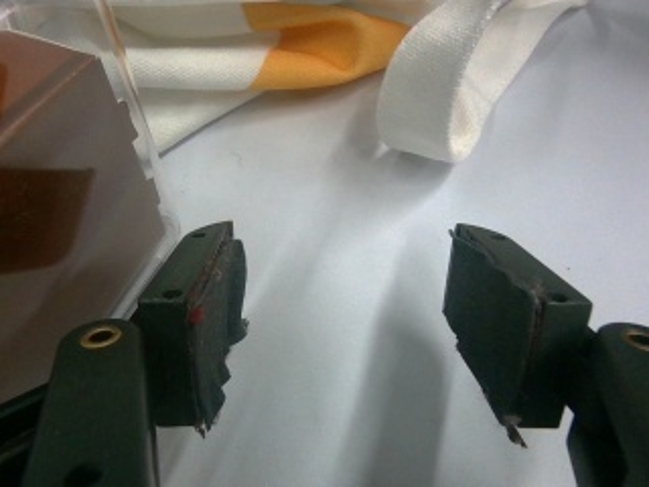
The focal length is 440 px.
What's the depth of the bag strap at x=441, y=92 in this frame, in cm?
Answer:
around 11.3 centimeters
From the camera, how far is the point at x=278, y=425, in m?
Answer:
around 0.101 meters
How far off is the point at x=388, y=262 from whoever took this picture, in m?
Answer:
around 0.128 meters
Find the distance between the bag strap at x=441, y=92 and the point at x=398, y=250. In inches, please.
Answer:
around 1.8 inches
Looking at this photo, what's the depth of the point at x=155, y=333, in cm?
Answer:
around 6.3 centimeters
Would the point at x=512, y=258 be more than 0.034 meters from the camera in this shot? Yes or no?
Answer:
yes
